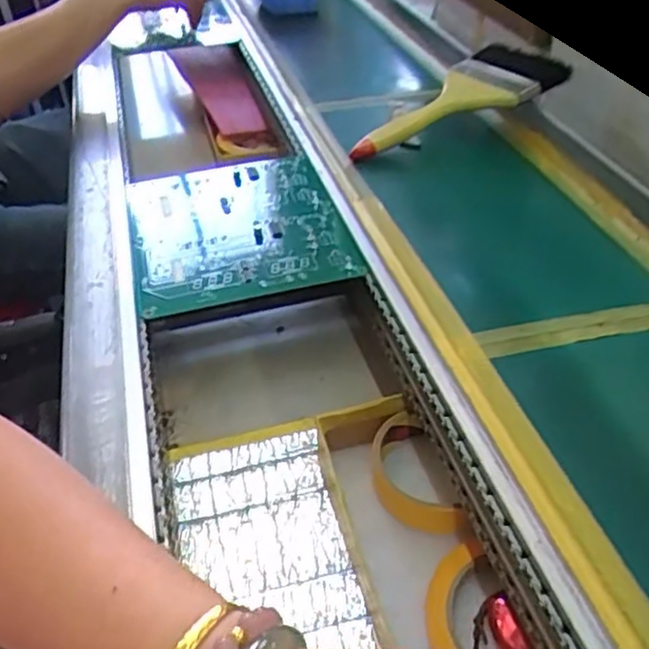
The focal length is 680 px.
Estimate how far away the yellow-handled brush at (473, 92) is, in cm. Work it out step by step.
Opposite edges: (349, 157), (561, 62)
Physical span parallel to the image plane ≈ 21.4 cm
Span in the image = √((561 − 349)² + (157 − 62)²) = 232 px
Distance = focal length × physical span / span in the image = 680 × 21.4 / 232 = 62.7 cm
